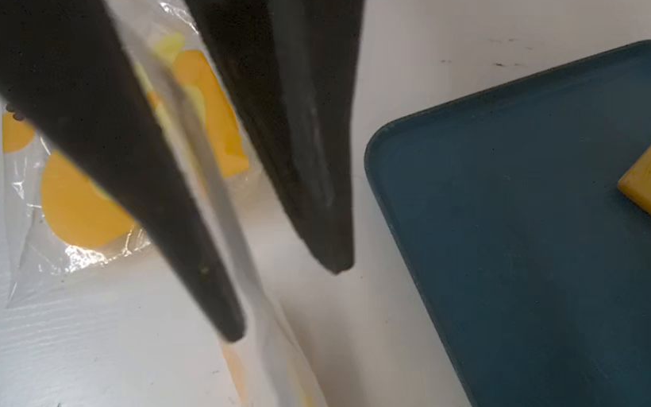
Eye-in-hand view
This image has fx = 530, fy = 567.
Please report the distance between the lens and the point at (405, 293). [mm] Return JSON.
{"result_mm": 311}

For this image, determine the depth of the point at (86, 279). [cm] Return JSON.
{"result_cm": 32.1}

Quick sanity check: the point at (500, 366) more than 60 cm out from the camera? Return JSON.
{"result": false}

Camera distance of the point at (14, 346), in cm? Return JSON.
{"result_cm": 30.0}

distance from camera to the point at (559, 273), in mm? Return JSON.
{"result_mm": 312}

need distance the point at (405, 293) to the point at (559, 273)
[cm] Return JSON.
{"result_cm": 9.2}

